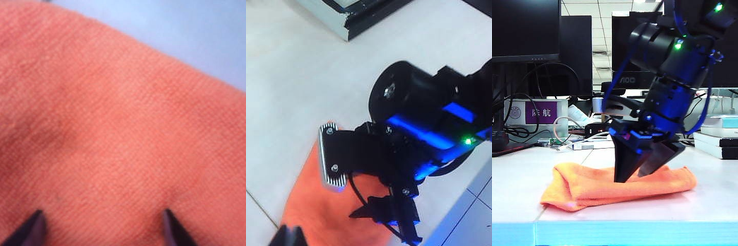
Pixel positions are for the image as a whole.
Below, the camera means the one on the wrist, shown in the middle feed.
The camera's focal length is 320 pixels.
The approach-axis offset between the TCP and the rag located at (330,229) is 22 cm.
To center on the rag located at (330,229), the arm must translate right.
